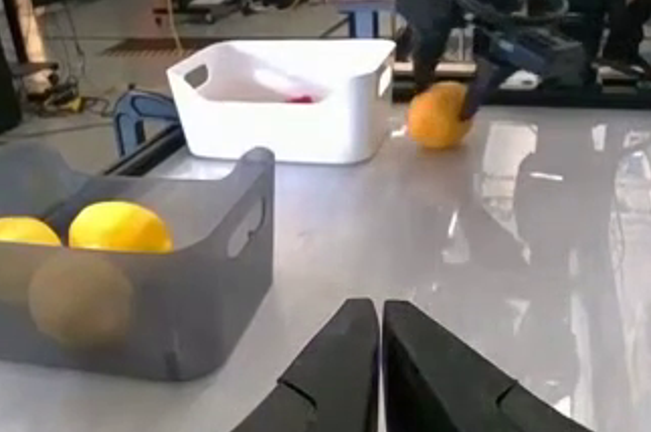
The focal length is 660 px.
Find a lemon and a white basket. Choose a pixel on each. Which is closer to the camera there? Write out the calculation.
Lemon: pixel (114, 225), depth ≈ 39.1 cm
White basket: pixel (235, 81), depth ≈ 69.6 cm
Compare the depths: 39.1 < 69.6
Closer to the camera: lemon
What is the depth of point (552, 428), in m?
0.064
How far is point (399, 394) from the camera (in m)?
0.086
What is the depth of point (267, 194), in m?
0.390
